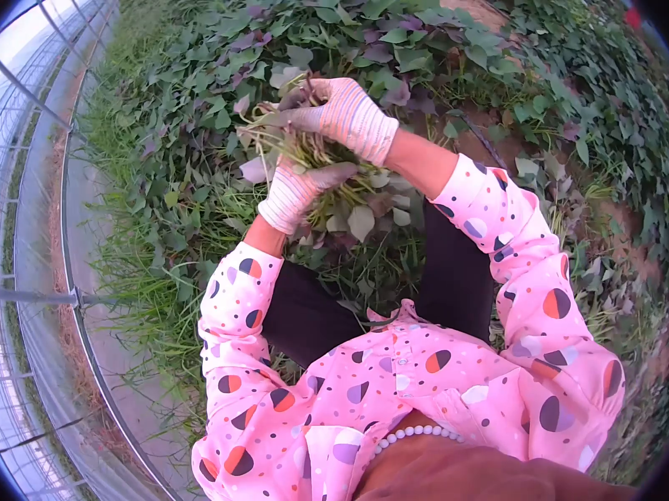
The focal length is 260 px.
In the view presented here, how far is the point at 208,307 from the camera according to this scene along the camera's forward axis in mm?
332

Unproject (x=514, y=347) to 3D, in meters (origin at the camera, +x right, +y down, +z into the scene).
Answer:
(0.177, 0.095, 0.194)

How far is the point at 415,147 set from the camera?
248 mm

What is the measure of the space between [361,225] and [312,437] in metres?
0.345

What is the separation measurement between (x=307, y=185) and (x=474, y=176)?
19.3 centimetres

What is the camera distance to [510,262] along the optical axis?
0.826 ft

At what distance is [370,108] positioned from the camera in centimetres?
23.5

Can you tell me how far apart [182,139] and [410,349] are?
895 mm

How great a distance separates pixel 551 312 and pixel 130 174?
3.785 feet

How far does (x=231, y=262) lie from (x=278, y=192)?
11.6 centimetres

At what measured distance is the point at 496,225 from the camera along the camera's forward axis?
25.1 cm

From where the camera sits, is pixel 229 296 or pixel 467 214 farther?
pixel 229 296

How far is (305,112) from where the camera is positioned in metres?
0.236

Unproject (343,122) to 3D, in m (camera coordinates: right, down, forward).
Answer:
(0.010, -0.128, 0.236)

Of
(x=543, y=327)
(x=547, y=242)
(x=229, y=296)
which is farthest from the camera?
(x=229, y=296)

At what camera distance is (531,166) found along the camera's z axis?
627mm

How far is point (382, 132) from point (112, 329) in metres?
0.882

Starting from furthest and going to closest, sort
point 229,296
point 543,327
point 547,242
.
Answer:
point 229,296 → point 547,242 → point 543,327

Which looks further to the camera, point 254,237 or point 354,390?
point 254,237

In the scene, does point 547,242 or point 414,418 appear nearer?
point 414,418

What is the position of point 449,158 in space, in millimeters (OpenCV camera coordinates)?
(127, -101, 249)

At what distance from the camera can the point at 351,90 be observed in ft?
0.762

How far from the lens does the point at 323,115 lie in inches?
9.22
